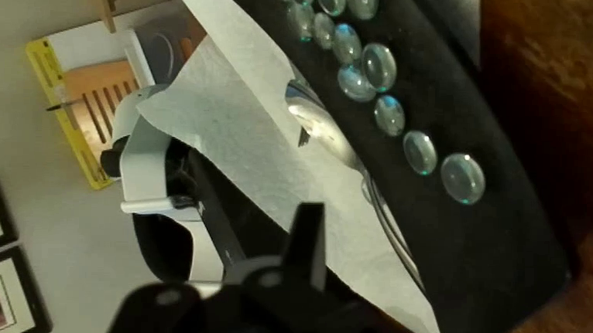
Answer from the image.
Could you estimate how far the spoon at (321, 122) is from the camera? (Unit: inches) roughly 12.0 in
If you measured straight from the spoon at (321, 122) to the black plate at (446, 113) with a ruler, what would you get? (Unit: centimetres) roughly 10.6 cm
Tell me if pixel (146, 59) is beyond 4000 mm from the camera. nope
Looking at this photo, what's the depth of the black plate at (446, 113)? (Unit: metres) roughly 0.207 m
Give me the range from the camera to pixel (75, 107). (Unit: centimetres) roughly 235.5 cm
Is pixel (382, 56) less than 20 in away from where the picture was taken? yep
